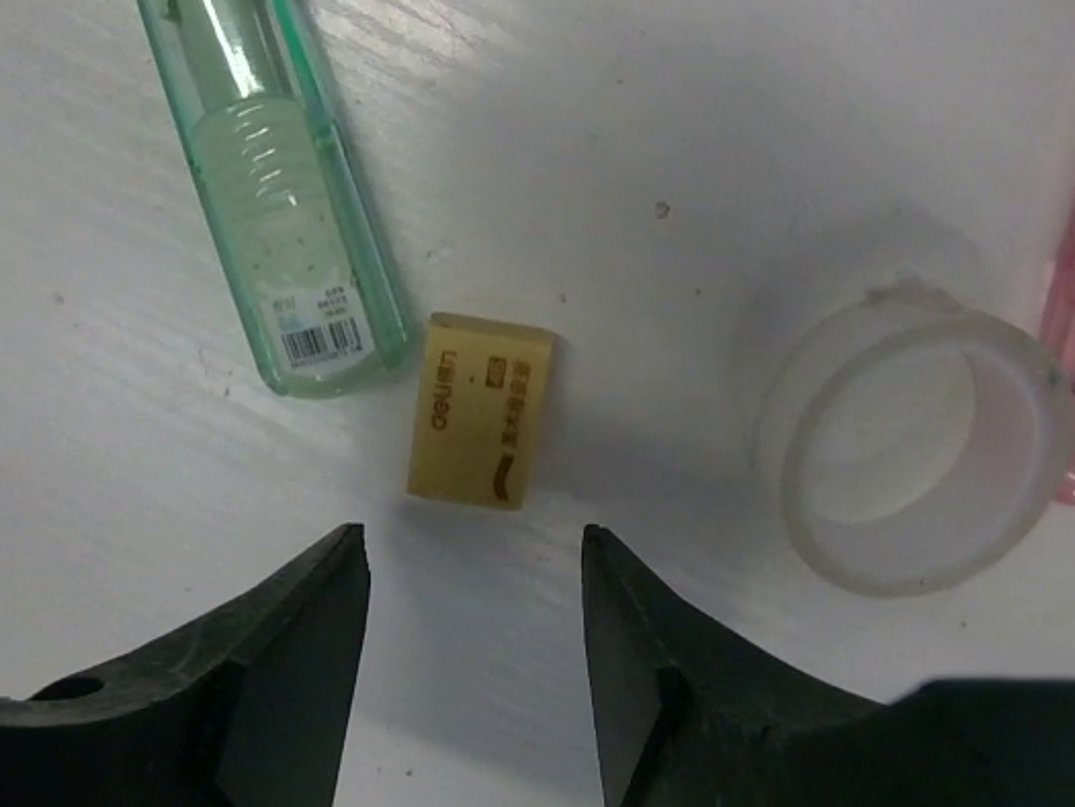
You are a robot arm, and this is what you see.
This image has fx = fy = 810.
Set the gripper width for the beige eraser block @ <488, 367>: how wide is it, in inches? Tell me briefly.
The true width of the beige eraser block @ <488, 367> is 0.8 inches.

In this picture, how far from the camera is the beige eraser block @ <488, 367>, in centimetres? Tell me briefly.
In camera coordinates, the beige eraser block @ <488, 367> has a depth of 13.9 centimetres.

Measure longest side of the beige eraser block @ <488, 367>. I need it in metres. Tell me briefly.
Lengthwise, the beige eraser block @ <488, 367> comes in at around 0.034 metres.

